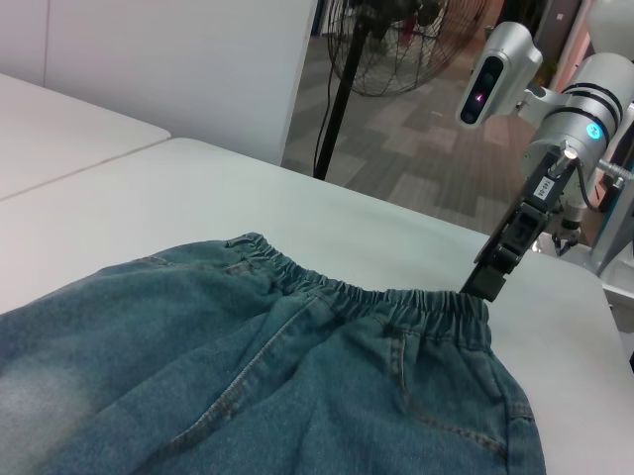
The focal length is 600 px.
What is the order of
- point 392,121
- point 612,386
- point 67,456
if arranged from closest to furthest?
point 67,456, point 612,386, point 392,121

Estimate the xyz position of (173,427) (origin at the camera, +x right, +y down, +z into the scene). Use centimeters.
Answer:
(-6.9, 9.4, 30.6)

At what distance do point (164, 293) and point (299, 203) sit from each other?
1.098 ft

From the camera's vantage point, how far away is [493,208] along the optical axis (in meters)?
2.851

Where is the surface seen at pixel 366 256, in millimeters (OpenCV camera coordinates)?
(57, 16, 624)

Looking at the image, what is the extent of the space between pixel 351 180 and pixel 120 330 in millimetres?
2430

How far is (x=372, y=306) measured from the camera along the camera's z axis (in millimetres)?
474

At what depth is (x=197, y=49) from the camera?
0.850 metres

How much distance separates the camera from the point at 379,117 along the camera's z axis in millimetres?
4086

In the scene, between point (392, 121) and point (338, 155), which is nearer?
point (338, 155)

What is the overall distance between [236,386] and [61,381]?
3.69 inches

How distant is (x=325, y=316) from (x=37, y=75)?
705mm

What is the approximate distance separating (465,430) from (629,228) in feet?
5.993

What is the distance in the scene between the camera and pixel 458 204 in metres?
2.790

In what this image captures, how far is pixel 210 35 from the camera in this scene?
2.750ft

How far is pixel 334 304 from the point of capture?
461 millimetres

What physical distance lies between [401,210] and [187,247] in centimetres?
37.5

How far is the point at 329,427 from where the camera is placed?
35.0 centimetres

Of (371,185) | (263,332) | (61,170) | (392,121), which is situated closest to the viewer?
(263,332)

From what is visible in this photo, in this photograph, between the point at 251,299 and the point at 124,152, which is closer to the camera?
the point at 251,299

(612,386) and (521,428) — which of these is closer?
(521,428)

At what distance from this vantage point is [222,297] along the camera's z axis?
0.432 m

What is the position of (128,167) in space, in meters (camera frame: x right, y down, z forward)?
(-0.209, -0.085, 0.695)
